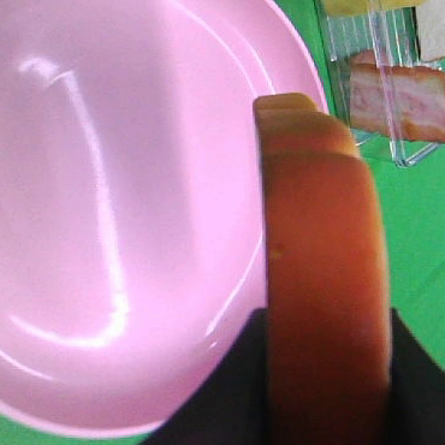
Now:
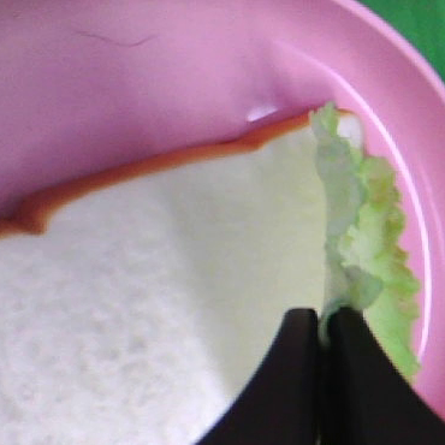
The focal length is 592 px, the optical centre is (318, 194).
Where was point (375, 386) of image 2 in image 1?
on the gripper
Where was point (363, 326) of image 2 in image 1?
on the gripper
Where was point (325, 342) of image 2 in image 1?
on the gripper
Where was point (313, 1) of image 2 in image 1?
out of view
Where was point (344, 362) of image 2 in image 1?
on the gripper
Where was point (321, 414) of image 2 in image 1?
on the gripper
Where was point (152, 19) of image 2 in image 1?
out of view
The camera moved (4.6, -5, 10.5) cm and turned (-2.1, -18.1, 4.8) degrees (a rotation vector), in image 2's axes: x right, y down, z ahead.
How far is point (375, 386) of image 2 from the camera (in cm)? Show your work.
In image 1: it moves with the camera, so can't triangulate
Depth ≈ 8.7 cm
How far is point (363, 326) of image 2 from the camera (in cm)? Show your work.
In image 1: it moves with the camera, so can't triangulate
Depth ≈ 10.7 cm
